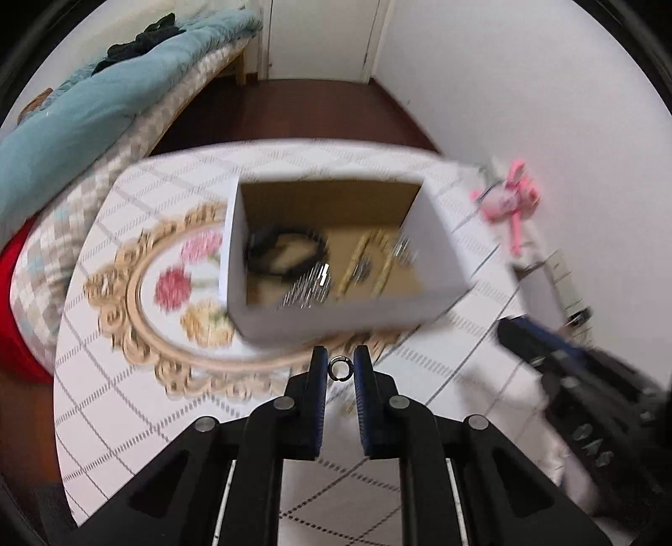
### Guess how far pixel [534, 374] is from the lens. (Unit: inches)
Its depth is about 9 in.

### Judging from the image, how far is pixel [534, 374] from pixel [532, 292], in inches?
Best guess: 25 in.

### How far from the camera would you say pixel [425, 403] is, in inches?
Estimated at 8 in.

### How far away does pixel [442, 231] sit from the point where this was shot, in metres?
I'd estimate 0.21 m.

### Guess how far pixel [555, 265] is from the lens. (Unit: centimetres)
I'd say 58 cm.

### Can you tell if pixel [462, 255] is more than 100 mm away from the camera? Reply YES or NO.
YES

